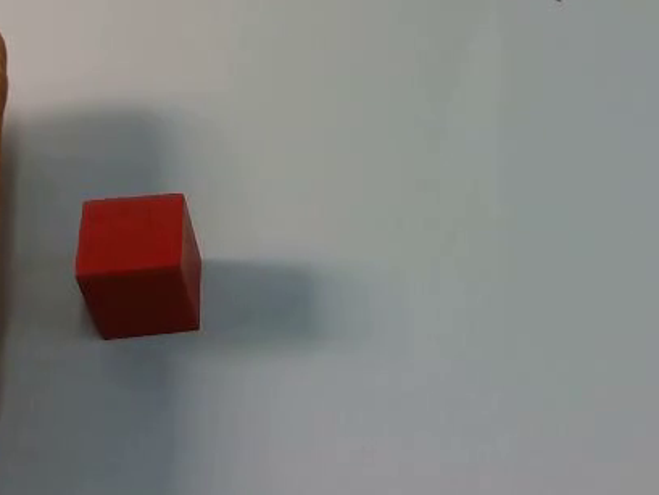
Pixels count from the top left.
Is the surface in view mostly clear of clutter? Yes, mostly clear.
Depth estimate for the point at (x=247, y=394), please. Maybe 46.9cm.
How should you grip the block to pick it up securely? Close your gripper squarely on two opposite flat sides, then lift it straight up.
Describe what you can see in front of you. A plain red cube rests on a smooth, pale grey surface, towards the left of the view. Soft shadows spread out from it, and part of something brownish shows at the left edge. The rest of the surface is almost entirely empty.
Which is the closer of the two, the point at (x=66, y=99) or the point at (x=611, y=468)? The point at (x=611, y=468) is closer to the camera.
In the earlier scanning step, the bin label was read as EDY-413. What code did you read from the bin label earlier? The bin label read EDY-413.
Could you estimate how far the cube at (x=139, y=265) is from the camera? Close to 46.2cm.
